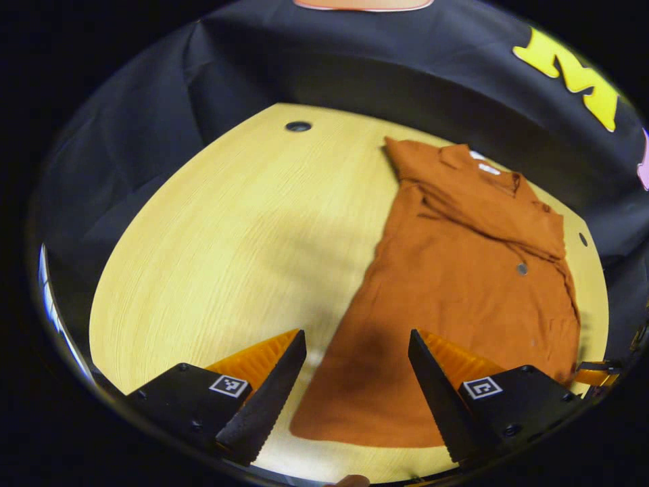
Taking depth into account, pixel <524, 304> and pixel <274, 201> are 40 cm apart.
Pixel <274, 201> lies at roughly 30 cm from the camera.
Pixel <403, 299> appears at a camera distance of 22 cm.
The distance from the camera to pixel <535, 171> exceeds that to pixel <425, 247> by 7 cm.
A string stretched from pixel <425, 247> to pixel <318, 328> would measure 17 cm.
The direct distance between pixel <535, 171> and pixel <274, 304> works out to 68 cm.
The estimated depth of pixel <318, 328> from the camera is 21 cm.
